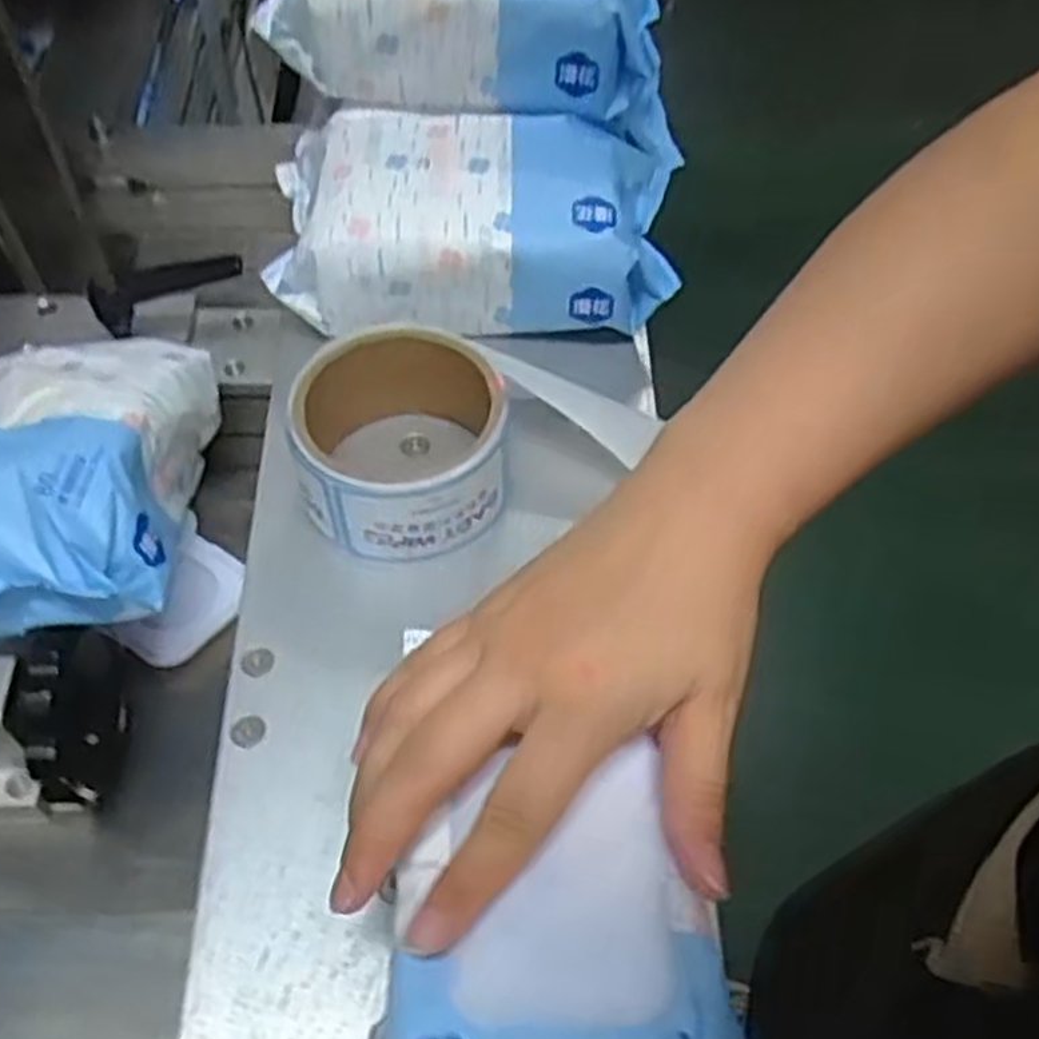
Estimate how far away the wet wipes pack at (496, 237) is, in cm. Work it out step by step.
Endpoints: (262, 271), (679, 279)
Real size ≈ 20.1 cm
Size in the image = √((679 − 262)² + (279 − 271)²) = 417 px
Focal length ≈ 1030 px
Depth = focal length × real size / size in the image = 1030 × 20.1 / 417 = 49.6 cm
